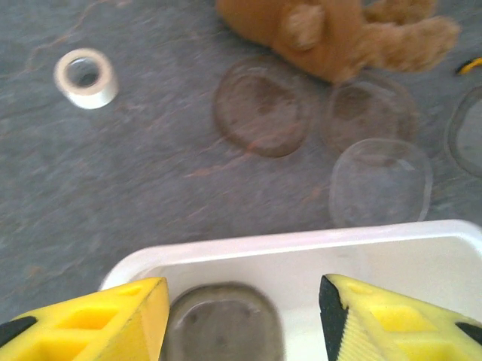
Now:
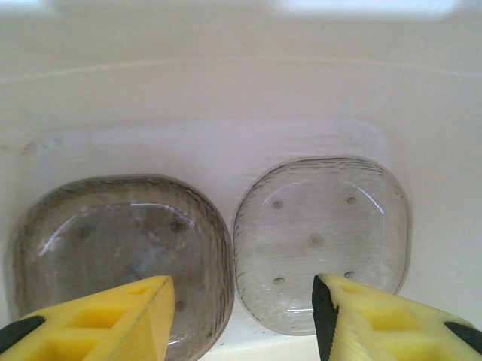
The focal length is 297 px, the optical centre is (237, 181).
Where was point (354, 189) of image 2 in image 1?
hidden
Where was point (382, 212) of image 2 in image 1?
hidden
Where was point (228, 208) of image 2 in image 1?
[276, 300]
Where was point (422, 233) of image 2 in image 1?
hidden
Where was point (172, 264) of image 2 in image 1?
[245, 337]
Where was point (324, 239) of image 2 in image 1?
hidden
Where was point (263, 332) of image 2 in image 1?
out of view
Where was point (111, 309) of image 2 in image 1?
on the gripper
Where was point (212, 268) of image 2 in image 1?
[269, 339]
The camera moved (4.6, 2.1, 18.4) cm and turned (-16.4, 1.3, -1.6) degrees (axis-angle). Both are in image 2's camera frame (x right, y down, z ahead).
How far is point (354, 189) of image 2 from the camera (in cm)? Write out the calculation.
Match in image 1: hidden, so can't triangulate
Depth by eye ≈ 23.8 cm
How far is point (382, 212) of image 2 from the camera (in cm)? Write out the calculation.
Match in image 1: hidden, so can't triangulate
Depth by eye ≈ 24.4 cm
